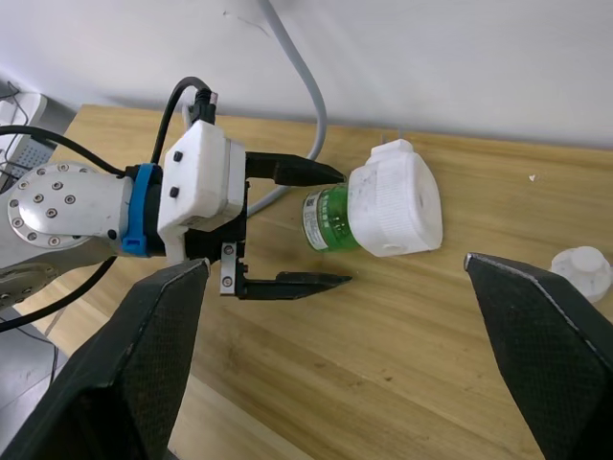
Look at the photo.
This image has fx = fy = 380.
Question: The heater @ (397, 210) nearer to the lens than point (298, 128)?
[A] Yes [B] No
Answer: A

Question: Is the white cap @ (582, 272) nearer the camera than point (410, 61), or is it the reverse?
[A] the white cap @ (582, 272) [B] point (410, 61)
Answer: A

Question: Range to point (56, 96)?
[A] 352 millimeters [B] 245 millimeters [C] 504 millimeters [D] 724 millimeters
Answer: D

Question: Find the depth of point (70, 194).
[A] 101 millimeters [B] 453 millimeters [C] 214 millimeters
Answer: C

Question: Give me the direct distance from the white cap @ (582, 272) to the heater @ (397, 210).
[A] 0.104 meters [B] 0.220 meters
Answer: A

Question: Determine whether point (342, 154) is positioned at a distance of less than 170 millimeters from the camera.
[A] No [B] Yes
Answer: A

